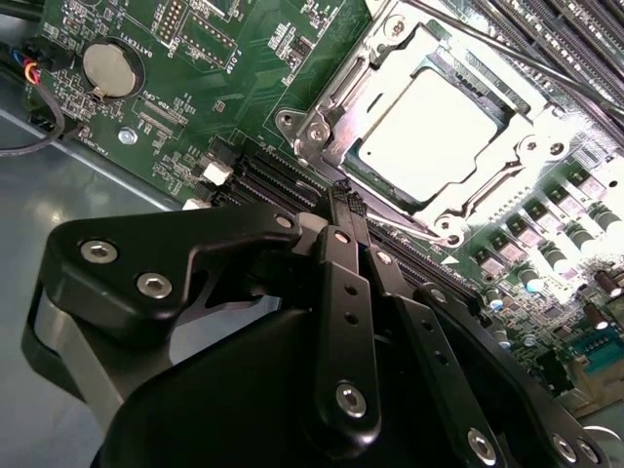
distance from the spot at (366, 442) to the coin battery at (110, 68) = 0.153 m
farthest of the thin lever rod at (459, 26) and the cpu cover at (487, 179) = the cpu cover
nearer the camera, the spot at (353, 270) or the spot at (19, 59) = the spot at (353, 270)
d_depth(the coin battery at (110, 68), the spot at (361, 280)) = 0.044 m
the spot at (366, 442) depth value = 0.060 m
